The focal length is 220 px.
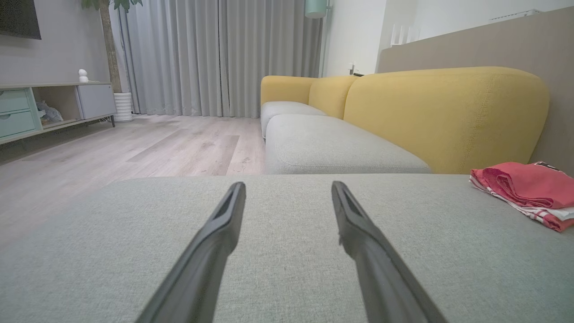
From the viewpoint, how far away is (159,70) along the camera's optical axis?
3187 mm

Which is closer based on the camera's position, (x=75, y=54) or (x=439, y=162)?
(x=439, y=162)

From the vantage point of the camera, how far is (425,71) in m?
0.960

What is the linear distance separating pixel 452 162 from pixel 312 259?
749mm

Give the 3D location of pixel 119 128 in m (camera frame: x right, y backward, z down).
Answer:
(-1.870, -2.383, -0.475)

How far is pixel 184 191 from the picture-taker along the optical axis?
0.385m

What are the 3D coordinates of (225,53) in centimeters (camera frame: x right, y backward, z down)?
(-91.4, -322.8, -175.7)

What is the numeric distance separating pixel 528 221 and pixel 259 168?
1.299 m

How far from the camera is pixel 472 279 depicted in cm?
23.2

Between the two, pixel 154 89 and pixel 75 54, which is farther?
pixel 154 89

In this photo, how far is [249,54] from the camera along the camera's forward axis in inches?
128.82

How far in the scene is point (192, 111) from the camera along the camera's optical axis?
3.451 meters

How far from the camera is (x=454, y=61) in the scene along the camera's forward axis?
107.8 cm

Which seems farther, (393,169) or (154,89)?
(154,89)

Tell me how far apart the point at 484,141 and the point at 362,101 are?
82.0cm

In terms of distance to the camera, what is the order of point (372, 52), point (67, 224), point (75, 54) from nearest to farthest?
1. point (67, 224)
2. point (372, 52)
3. point (75, 54)

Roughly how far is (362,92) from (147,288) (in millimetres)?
1497

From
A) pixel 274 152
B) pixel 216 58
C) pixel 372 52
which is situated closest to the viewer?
pixel 274 152

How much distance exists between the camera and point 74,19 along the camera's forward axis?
6.992 feet

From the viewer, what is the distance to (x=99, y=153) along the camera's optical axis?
161.0cm

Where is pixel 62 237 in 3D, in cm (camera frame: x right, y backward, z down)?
(-28.3, -26.1, 8.4)

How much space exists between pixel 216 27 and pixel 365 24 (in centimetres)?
220.0

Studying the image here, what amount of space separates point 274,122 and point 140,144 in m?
1.290
